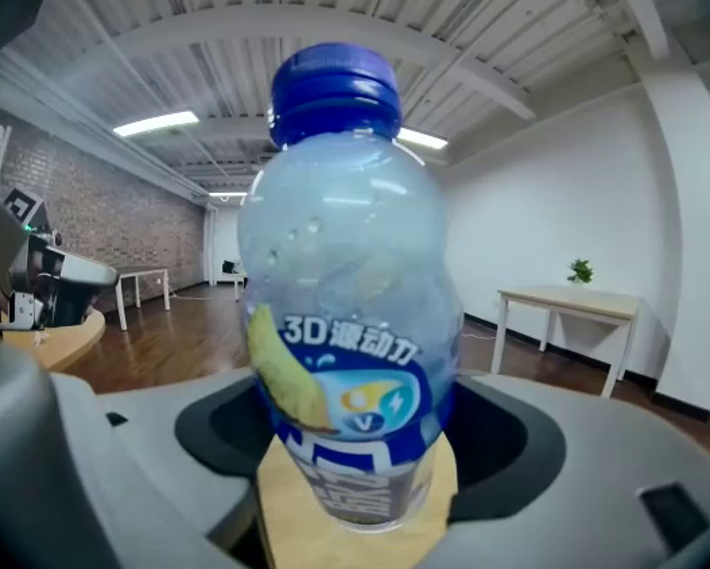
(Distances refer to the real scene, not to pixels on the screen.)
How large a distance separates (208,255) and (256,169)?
9.731ft

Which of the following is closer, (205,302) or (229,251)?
(205,302)

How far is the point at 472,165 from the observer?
2251 millimetres

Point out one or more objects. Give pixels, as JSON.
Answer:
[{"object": "bottle", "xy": [341, 332]}, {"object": "tabletop", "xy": [334, 558]}]

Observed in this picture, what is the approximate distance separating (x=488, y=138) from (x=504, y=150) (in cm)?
28.2

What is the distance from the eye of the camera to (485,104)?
59.65 inches

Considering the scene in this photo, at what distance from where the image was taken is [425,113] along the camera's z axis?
190.5 cm

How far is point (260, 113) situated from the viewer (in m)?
1.947

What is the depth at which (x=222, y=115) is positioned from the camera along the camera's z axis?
6.091 feet

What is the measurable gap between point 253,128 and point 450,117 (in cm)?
247.2

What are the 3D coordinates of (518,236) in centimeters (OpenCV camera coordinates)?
(177.5, -50.2, 180.5)

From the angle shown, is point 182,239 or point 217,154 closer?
point 217,154

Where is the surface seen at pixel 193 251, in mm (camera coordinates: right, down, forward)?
(-3910, -740, 4181)

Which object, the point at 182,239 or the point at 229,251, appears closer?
the point at 182,239

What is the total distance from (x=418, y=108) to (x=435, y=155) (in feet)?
2.939

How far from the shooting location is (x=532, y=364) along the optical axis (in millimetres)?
1367

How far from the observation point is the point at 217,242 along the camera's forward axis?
451.1 cm

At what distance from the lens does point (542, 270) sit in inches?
61.90
